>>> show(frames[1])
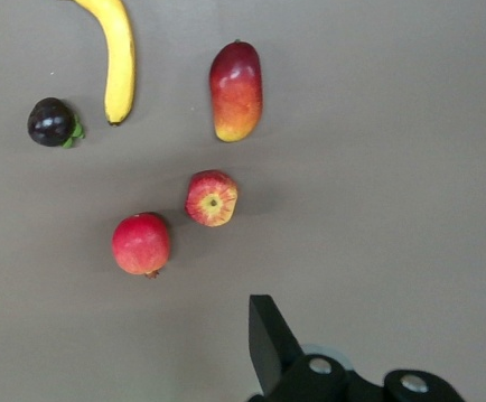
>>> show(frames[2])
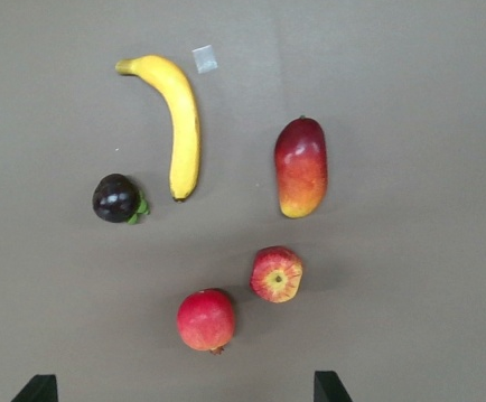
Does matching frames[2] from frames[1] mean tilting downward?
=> No.
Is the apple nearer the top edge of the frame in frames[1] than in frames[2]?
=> Yes.
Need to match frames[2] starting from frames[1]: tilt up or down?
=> Up.
